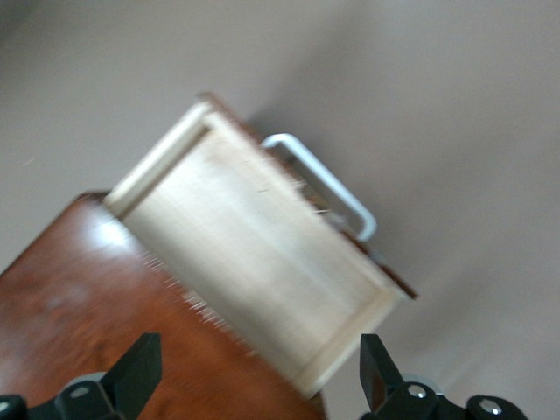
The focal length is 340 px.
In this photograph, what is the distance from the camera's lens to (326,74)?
1.736 feet

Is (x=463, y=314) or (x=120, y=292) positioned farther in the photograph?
(x=463, y=314)

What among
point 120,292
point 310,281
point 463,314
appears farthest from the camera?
point 463,314

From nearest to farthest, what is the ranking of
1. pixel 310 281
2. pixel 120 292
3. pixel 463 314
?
pixel 120 292, pixel 310 281, pixel 463 314

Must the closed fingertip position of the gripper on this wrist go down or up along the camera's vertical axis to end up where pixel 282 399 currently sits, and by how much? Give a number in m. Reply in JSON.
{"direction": "down", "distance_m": 0.131}

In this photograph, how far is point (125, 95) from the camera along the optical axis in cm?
51.6

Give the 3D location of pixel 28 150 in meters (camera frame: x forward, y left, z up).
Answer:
(0.515, 0.389, 0.098)

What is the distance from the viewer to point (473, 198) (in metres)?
0.561

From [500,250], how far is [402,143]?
0.253 m

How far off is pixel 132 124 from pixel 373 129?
377mm

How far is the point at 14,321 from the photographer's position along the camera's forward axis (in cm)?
32.8

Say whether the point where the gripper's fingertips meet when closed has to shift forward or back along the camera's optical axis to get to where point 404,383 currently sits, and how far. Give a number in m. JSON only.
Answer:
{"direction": "back", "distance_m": 0.054}

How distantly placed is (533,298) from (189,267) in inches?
22.83

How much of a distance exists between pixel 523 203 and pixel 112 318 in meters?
0.631

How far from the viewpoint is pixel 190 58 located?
51.6 centimetres

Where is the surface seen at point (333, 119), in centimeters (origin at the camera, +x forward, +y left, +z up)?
(53.6, -8.1, 14.9)

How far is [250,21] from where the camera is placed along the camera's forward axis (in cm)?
51.6

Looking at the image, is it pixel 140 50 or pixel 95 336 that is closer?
pixel 95 336

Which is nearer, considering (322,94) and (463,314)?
(322,94)

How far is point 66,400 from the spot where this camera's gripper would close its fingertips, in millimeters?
84

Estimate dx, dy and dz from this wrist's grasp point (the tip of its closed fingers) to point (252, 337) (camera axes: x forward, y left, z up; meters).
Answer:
(0.244, 0.026, -0.087)

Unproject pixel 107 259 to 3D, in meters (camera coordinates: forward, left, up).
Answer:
(0.329, 0.171, -0.045)

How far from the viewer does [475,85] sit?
1.780ft

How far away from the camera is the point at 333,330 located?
1.446ft

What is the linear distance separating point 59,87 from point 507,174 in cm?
72.7

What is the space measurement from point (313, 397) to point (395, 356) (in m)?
0.269

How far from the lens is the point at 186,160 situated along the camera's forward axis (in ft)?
1.348
